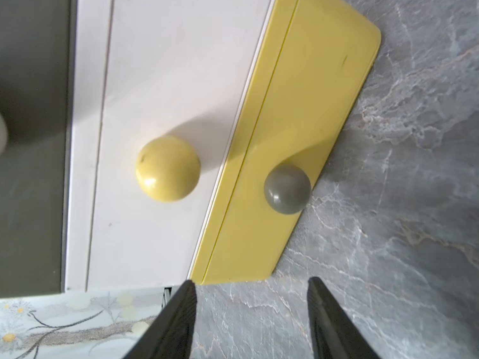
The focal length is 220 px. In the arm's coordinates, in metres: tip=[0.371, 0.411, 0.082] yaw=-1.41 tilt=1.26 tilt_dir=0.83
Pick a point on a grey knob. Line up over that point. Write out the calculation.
Grey knob: at (287, 189)
Where the gripper would land: (351, 287)
Offset right in the picture: about 0.002 m
Offset up in the picture: about 0.047 m
Picture right, in the arm's axes = (cos(yaw), sin(yaw)) = (cos(-1.41), sin(-1.41)) = (0.160, -0.987)
Picture up, in the arm's axes = (-sin(yaw), cos(yaw)) = (0.987, 0.160)
Move = offset right * picture right + offset up * picture up = 0.002 * (0.160, -0.987) + 0.047 * (0.987, 0.160) = (0.047, 0.006) m
Target = tip + move = (0.371, 0.411) + (0.047, 0.006) = (0.418, 0.417) m
Distance to move = sqrt(0.047^2 + 0.006^2) = 0.047 m
Lined up before the move (within 0.02 m)? 0.047 >= 0.02, so no
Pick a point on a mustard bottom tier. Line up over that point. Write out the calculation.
Mustard bottom tier: at (300, 117)
Where the gripper would land: (351, 287)
Offset right in the picture: about 0.016 m, after correcting for the viewing angle (in raw pixels, the point is left of the landing spot)
Offset up in the picture: about 0.085 m
Picture right, in the arm's axes = (cos(yaw), sin(yaw)) = (cos(-1.41), sin(-1.41)) = (0.160, -0.987)
Picture up, in the arm's axes = (-sin(yaw), cos(yaw)) = (0.987, 0.160)
Move = offset right * picture right + offset up * picture up = 0.016 * (0.160, -0.987) + 0.085 * (0.987, 0.160) = (0.086, -0.002) m
Target = tip + move = (0.371, 0.411) + (0.086, -0.002) = (0.457, 0.409) m
Distance to move = sqrt(0.086^2 + (-0.002)^2) = 0.086 m
Lined up before the move (within 0.02 m)? 0.086 >= 0.02, so no
